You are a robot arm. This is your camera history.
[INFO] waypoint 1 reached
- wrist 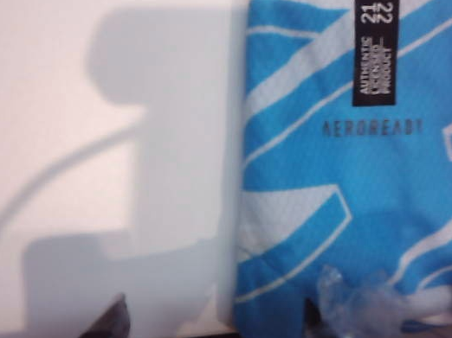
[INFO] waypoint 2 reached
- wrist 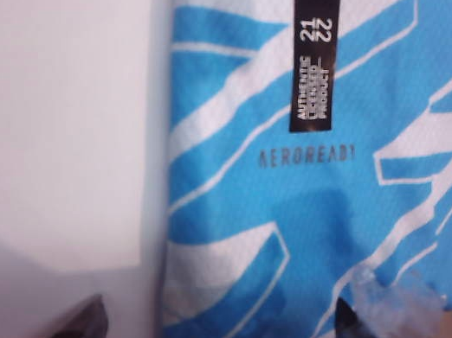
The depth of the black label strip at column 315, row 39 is 11.1 cm.
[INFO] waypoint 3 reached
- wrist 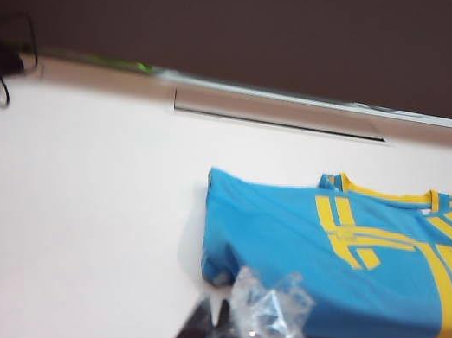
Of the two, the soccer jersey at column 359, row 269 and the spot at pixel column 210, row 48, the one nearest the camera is the soccer jersey at column 359, row 269.
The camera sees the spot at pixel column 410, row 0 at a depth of 66.2 cm.
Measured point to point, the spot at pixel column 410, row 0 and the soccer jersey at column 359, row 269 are 55.0 cm apart.
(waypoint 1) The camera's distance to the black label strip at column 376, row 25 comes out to 12.4 cm.
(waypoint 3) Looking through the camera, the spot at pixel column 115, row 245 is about 34.7 cm away.
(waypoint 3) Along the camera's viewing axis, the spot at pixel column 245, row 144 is 56.6 cm out.
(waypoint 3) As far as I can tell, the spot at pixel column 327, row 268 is 31.6 cm from the camera.
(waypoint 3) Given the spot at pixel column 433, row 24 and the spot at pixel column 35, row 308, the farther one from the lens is the spot at pixel column 433, row 24.
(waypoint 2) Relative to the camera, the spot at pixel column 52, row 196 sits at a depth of 9.6 cm.
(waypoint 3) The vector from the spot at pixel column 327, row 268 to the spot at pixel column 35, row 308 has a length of 21.5 cm.
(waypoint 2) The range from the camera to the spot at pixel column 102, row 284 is 10.6 cm.
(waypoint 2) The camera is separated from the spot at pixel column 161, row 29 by 9.6 cm.
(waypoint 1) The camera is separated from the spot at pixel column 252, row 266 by 12.8 cm.
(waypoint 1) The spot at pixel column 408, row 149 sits 13.1 cm from the camera.
